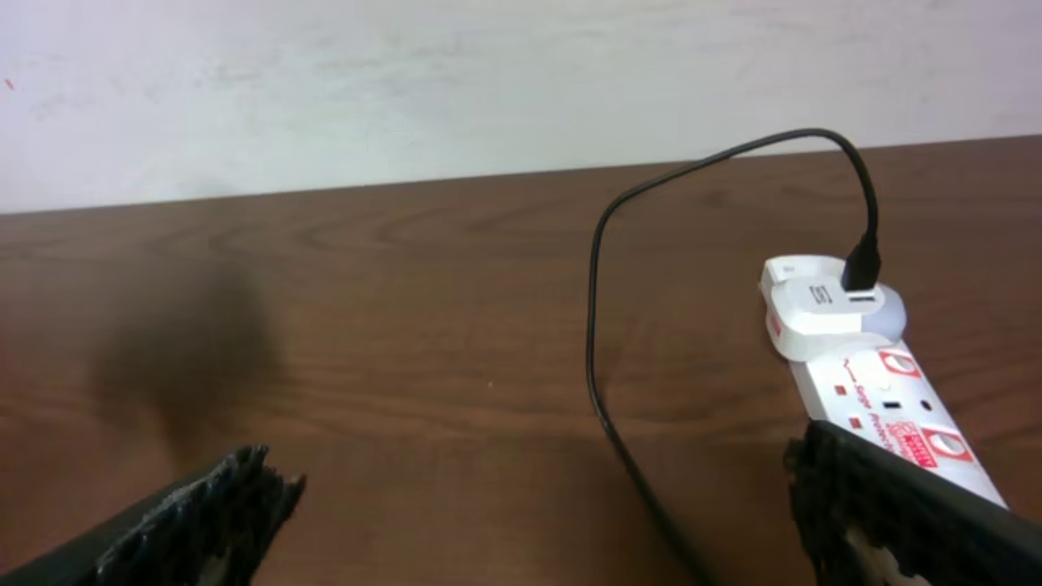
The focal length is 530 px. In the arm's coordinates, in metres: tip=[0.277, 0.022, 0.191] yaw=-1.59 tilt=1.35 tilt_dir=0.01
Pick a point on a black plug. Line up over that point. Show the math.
Black plug: at (863, 266)
Going straight down, the gripper lands: below the image
Error right in the image ≈ 0.181 m
Error up in the image ≈ 0.190 m
Image right, in the arm's axes = (cos(yaw), sin(yaw)) = (cos(-1.59), sin(-1.59)) = (-0.019, -1.000)
Image up, in the arm's axes = (-sin(yaw), cos(yaw)) = (1.000, -0.019)
Move = error right × image right + error up × image up = 0.181 × (-0.019, -1.000) + 0.190 × (1.000, -0.019) = (0.187, -0.185) m
New position = tip + move = (0.277, 0.022) + (0.187, -0.185) = (0.464, -0.163) m
Distance to move = √(0.187² + (-0.185)²) = 0.263 m
Lined up before the move (within 0.02 m)? 0.263 ≥ 0.02, so no
